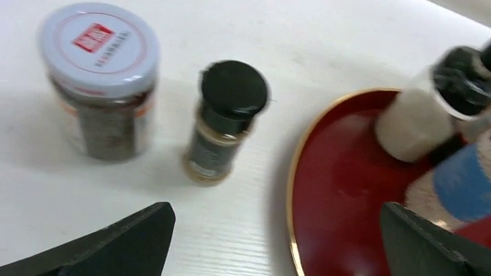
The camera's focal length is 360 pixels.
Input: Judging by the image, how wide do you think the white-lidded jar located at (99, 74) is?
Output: Around 5.9 centimetres.
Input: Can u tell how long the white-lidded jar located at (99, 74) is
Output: Around 10.8 centimetres.
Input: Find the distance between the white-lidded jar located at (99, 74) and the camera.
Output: Around 19.0 centimetres.
